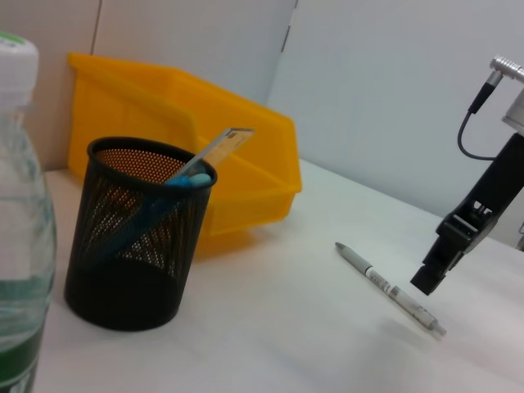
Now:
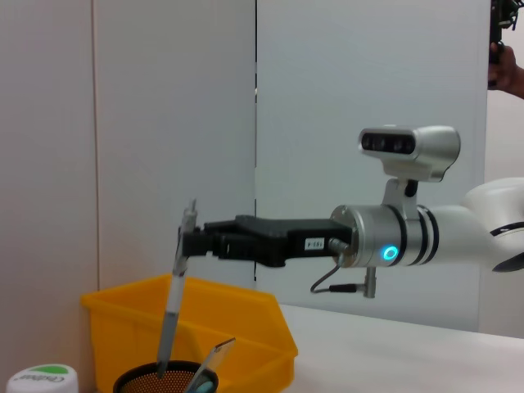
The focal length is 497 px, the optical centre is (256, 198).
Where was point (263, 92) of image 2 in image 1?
out of view
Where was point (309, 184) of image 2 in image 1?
[359, 25]
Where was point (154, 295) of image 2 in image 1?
[154, 85]
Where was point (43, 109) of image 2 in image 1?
out of view
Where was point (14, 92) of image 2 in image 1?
out of view
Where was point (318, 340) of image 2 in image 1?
[315, 193]
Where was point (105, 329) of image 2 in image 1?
[90, 98]
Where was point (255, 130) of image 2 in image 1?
out of view
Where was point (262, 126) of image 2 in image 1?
out of view
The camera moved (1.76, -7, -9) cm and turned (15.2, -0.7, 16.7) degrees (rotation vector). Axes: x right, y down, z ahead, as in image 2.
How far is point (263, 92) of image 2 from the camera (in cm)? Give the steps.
Same point in image 1: out of view, so can't triangulate
Depth by eye ≈ 94.4 cm
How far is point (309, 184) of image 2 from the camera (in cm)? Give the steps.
Same point in image 1: (359, 25)
Lens distortion: small
Corrected for the turn = (359, 25) rotated by (-15.2, 0.7, -16.7) degrees = (326, 140)
Disparity in y = 140 - 184 = -44 px
Pixels from centre = 140 - 198 = -58 px
Depth = (focal length · move down - pixels from centre · move ahead) / disparity = (497 · (-7) - (-58) · (-9)) / (-44) = (-3479 - 522) / (-44) = -4001 / (-44) = 90.9 cm
